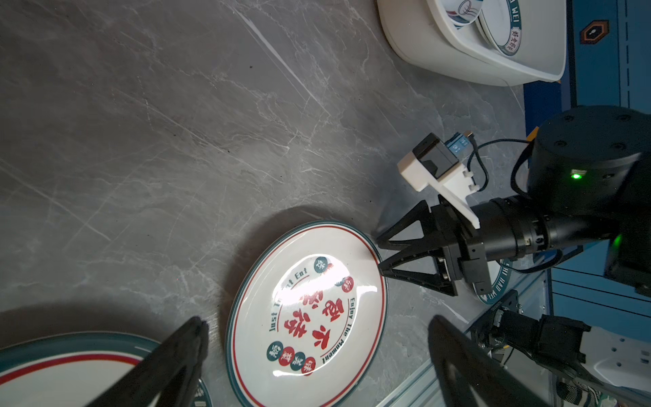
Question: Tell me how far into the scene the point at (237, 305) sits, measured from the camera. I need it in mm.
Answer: 202 mm

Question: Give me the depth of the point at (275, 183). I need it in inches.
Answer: 9.6 in

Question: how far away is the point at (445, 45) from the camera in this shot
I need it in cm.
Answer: 27.3 cm

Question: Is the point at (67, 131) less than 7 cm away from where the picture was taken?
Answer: no

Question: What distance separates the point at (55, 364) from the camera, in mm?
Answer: 151 mm

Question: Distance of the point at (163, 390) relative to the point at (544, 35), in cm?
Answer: 73.8 cm

